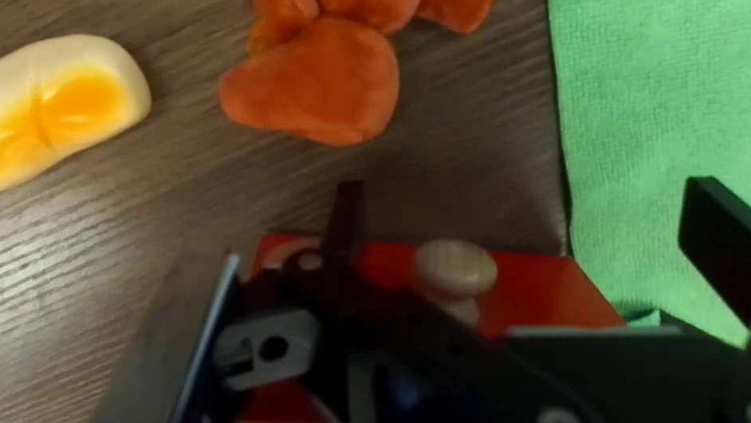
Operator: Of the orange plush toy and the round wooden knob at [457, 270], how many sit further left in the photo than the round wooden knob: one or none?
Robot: One.
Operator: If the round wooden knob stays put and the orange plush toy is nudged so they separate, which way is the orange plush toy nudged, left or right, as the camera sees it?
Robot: Left.
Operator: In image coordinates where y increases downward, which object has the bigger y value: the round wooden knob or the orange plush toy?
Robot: The round wooden knob.
